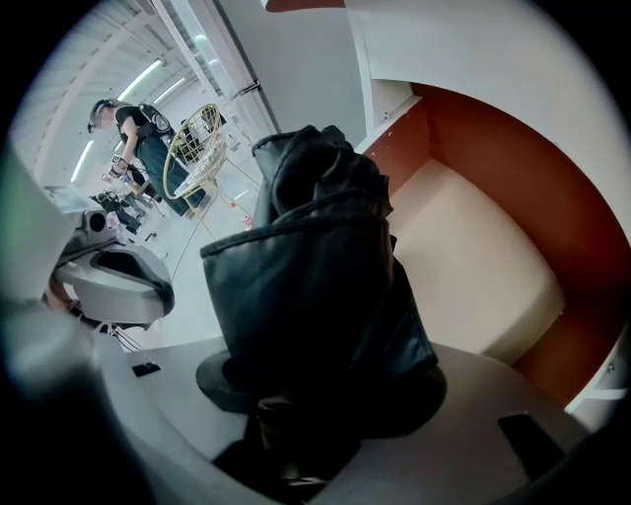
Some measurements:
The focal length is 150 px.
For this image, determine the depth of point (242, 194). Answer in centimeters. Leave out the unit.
112.1
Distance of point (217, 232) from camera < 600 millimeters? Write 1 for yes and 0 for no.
0
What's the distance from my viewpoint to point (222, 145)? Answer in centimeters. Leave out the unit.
59.9
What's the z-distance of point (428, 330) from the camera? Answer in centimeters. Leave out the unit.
15.2
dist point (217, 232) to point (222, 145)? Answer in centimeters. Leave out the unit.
70.7
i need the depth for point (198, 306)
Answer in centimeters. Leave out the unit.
84.9
